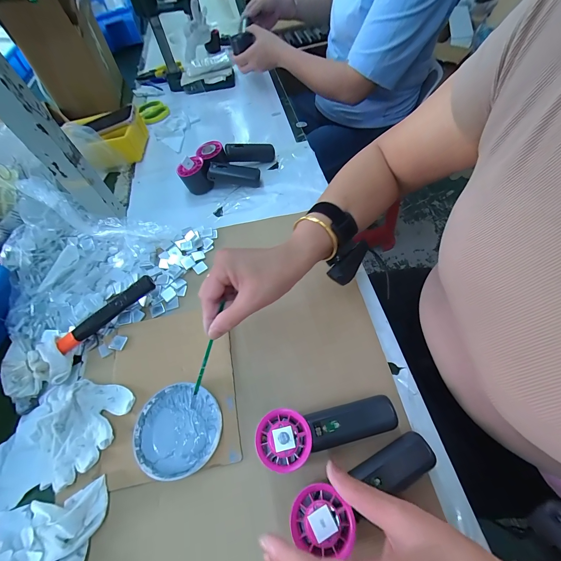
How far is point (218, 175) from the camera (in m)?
0.531
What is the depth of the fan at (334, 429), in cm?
30.8
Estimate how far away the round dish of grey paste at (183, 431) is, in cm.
33.4
